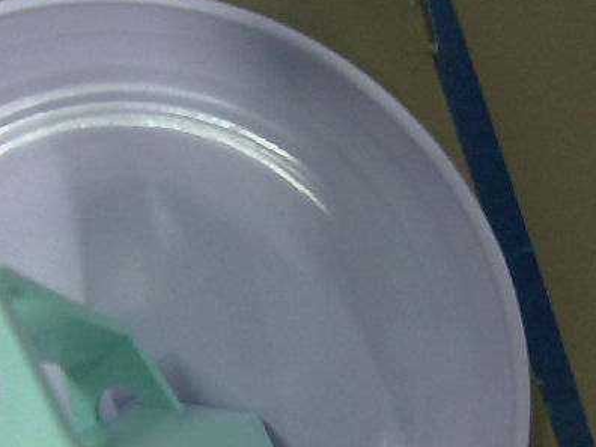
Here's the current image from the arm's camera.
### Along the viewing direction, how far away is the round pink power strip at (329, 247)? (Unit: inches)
Not in frame.

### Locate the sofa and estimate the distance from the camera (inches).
Not in frame.

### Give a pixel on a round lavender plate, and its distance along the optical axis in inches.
(255, 218), 7.3 inches

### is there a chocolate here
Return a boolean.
False

